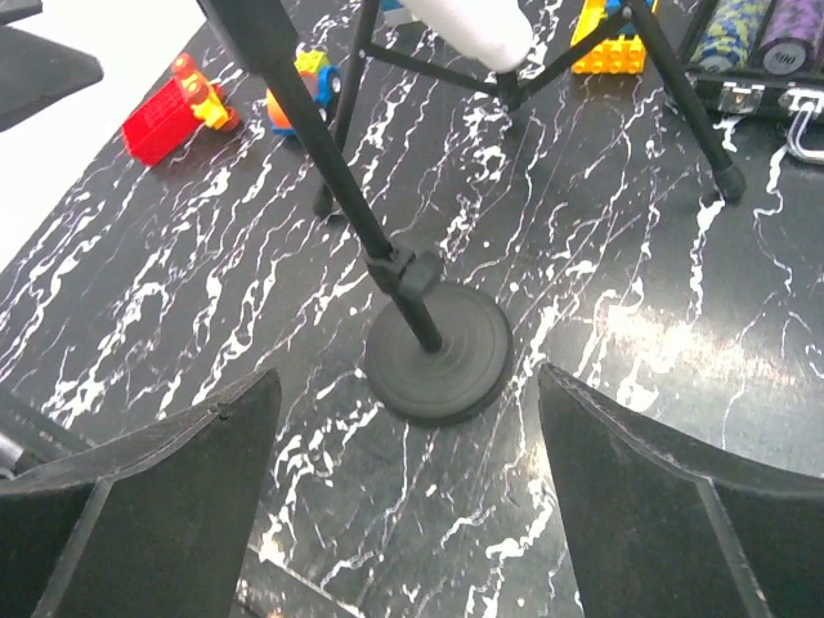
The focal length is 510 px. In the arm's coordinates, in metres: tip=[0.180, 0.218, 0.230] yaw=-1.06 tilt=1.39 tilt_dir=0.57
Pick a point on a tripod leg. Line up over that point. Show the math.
Tripod leg: pixel (730, 180)
Spot straight below the gripper: (508, 500)
Error right in the picture: about 0.185 m
Error up in the picture: about 0.210 m
Picture right, in the arm's axes = (cos(yaw), sin(yaw)) = (cos(-1.06), sin(-1.06)) = (0.489, -0.872)
Picture up, in the arm's axes = (-sin(yaw), cos(yaw)) = (0.872, 0.489)
Move = error right * picture right + error up * picture up = 0.185 * (0.489, -0.872) + 0.210 * (0.872, 0.489) = (0.274, -0.059) m
Target = tip + move = (0.180, 0.218) + (0.274, -0.059) = (0.454, 0.159) m
Distance to move = sqrt(0.274^2 + (-0.059)^2) = 0.280 m
Lined up before the move (within 0.02 m)? 0.280 >= 0.02, so no
